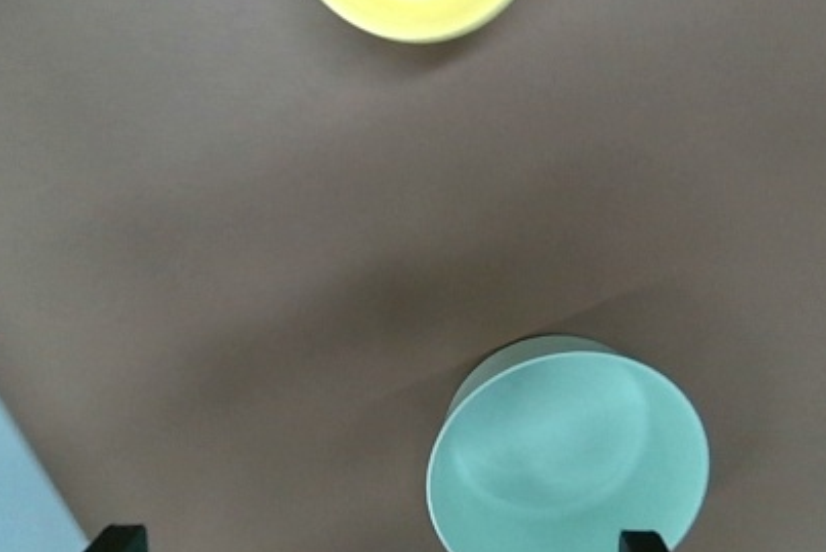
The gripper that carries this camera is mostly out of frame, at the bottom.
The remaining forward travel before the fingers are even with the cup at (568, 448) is 22 cm.
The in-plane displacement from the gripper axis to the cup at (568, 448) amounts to 7 cm right and 6 cm down.
